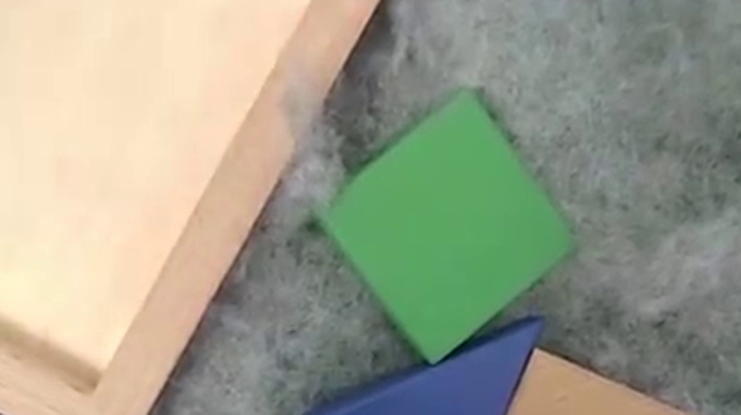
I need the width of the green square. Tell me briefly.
The breadth of the green square is about 3.5 cm.
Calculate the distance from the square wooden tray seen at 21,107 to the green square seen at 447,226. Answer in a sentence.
The distance of the square wooden tray seen at 21,107 from the green square seen at 447,226 is about 7.9 cm.
